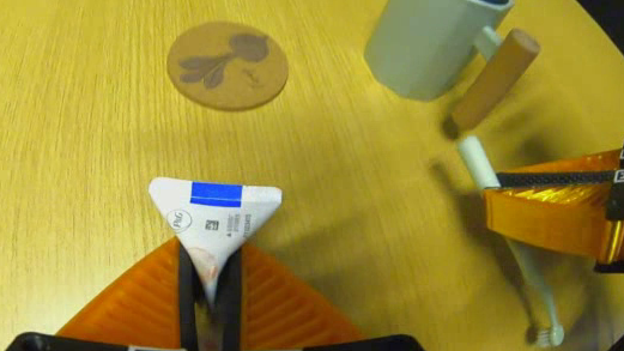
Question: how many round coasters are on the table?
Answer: there is one round coaster.

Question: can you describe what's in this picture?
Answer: an orange and black gripper holds a white tube with a blue stripe over a wooden table with a brown coaster and a pale mug, while another orange gripper on the right is at a toothbrush.

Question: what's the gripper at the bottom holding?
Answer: a white tube with a blue stripe

Question: Depth-wise, which is further back, the toothpaste seen at (214,215) or the spot at pixel (474,131)?
Answer: the spot at pixel (474,131)

Question: How far into the scene is the spot at pixel (229,79), counting from the camera? Use centimeters.
Answer: approximately 24.7 centimetres

Question: How far does the camera sit from the spot at pixel (322,247)? Use centimeters.
Answer: approximately 21.8 centimetres

